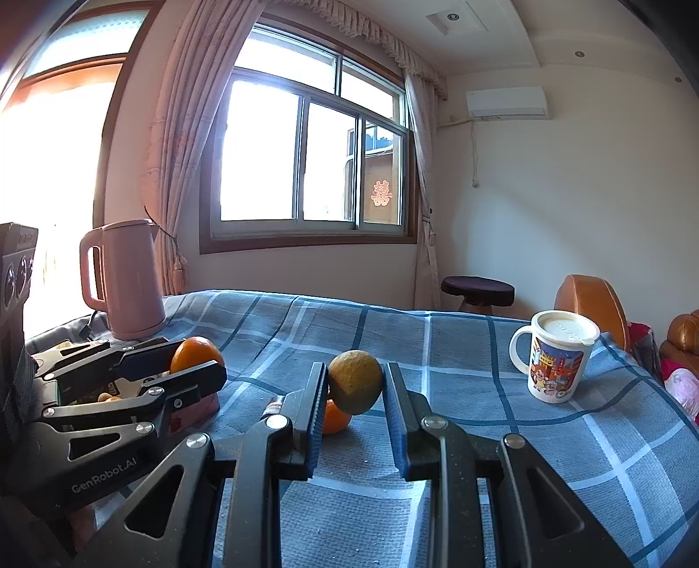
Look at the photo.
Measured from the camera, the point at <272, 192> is 1.414 meters away.
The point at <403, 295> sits 2.355 meters from the camera.
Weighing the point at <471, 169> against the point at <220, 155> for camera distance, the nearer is the point at <220, 155>.
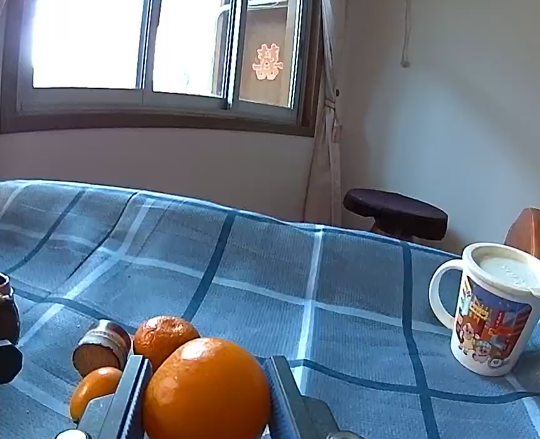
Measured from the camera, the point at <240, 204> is 2.042 meters away.
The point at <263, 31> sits 2.031 meters from the camera.
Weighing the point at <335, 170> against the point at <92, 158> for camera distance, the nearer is the point at <92, 158>.
